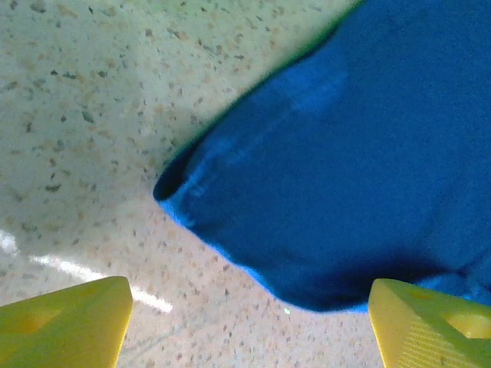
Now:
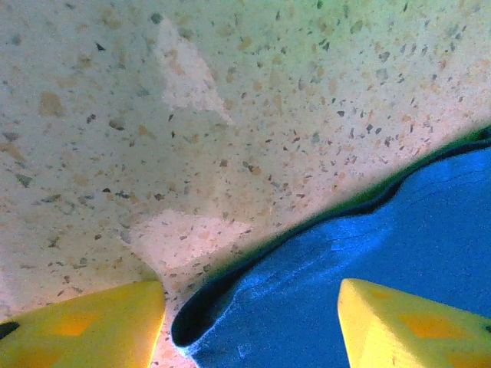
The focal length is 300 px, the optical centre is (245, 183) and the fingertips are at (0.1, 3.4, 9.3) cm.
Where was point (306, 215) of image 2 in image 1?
[253, 77]
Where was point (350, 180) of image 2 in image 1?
[287, 34]
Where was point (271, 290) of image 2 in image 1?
[243, 157]
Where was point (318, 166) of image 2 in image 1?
[245, 24]
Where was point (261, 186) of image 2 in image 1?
[195, 52]
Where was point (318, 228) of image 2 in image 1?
[268, 86]
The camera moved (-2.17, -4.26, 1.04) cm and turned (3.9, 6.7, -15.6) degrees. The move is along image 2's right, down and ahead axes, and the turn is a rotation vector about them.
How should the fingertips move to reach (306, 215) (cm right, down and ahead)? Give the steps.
In image 1: (253, 77)
Lens distortion: small
Without the rotation = (253, 77) rotated by (-3.9, -6.7, 15.6) degrees = (243, 101)
Parallax in y = 101 - 215 = -114 px
Pixels from centre = 101 - 183 = -82 px
Depth = (focal length * move down - pixels from centre * move ahead) / parallax = (300 * (-4.26) - (-82) * 1.04) / (-114) = (-1278 - (-85.28)) / (-114) = -1192.72 / (-114) = 10.5 cm
Right of the camera = (x - centre x) * depth / focal length = (306 - 245) * 10.5 / 300 = 2.1 cm
Down from the camera = (y - centre y) * depth / focal length = (215 - 183) * 10.5 / 300 = 1.1 cm
From the fingertips = (right, down, depth) - fingertips = (2.1, 1.1, 10.5) - (0.1, 3.4, 9.3) = (2.0, -2.3, 1.2) cm
Between the fingers? no
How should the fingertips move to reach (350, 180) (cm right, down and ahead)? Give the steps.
In image 1: (287, 34)
Lens distortion: small
Without the rotation = (287, 34) rotated by (-3.9, -6.7, 15.6) degrees = (285, 72)
Parallax in y = 72 - 180 = -108 px
Pixels from centre = 72 - 183 = -111 px
Depth = (focal length * move down - pixels from centre * move ahead) / parallax = (300 * (-4.26) - (-111) * 1.04) / (-108) = (-1278 - (-115.44)) / (-108) = -1162.56 / (-108) = 10.8 cm
Right of the camera = (x - centre x) * depth / focal length = (350 - 245) * 10.8 / 300 = 3.8 cm
Down from the camera = (y - centre y) * depth / focal length = (180 - 183) * 10.8 / 300 = -0.1 cm
From the fingertips = (right, down, depth) - fingertips = (3.8, -0.1, 10.8) - (0.1, 3.4, 9.3) = (3.7, -3.5, 1.5) cm
Between the fingers? no
